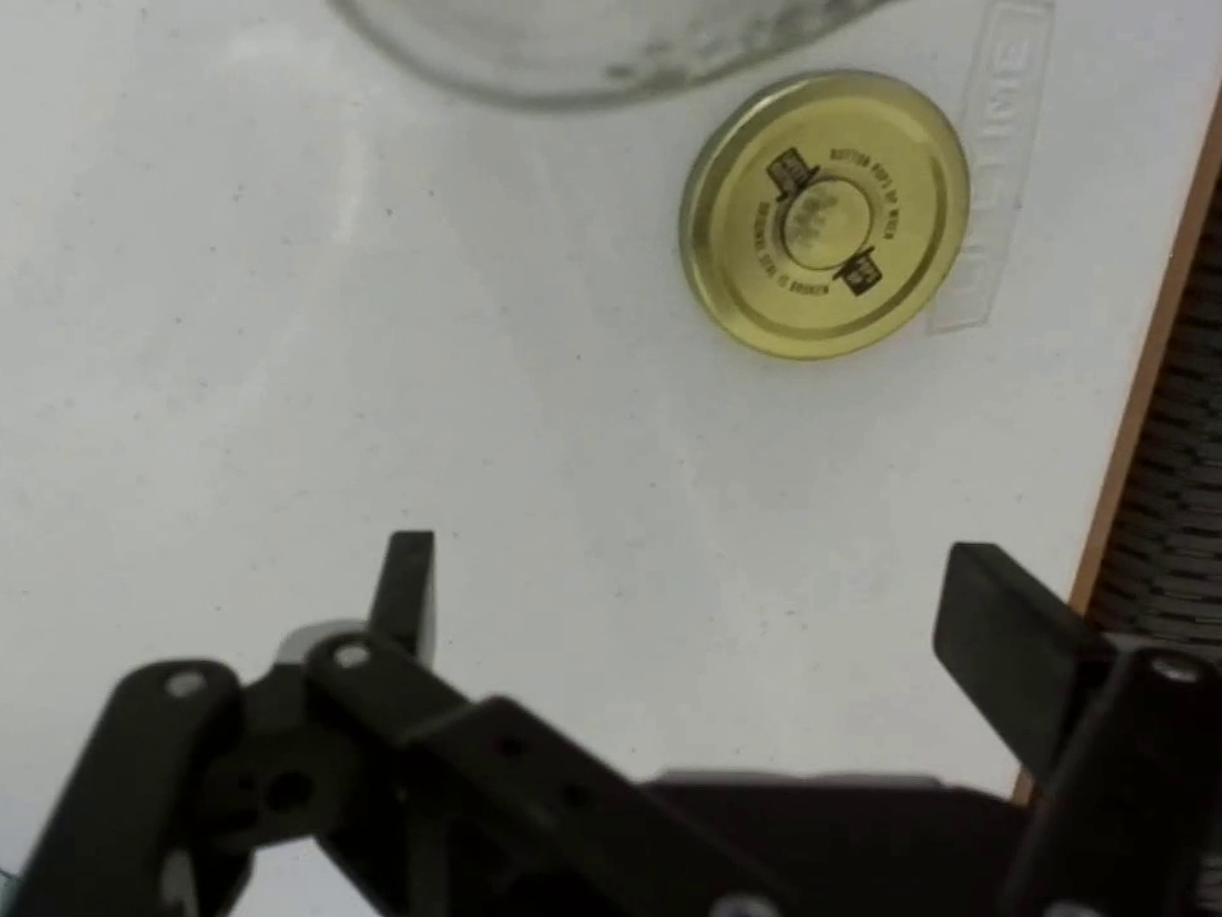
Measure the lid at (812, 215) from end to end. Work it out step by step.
Real size ≈ 6.7 cm
Opposite edges: (681, 215), (966, 215)
Size in the image = 966 - 681 = 285 px
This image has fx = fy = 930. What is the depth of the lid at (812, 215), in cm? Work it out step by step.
Distance from the camera = focal length * real size / size in the image = 930 * 6.7 / 285 = 21.9 cm
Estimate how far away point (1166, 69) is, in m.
0.215
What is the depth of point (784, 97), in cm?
21.1
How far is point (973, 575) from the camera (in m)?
0.149
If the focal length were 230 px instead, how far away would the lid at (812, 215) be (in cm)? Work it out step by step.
Distance from the camera = focal length * real size / size in the image = 230 * 6.7 / 285 = 5.4 cm
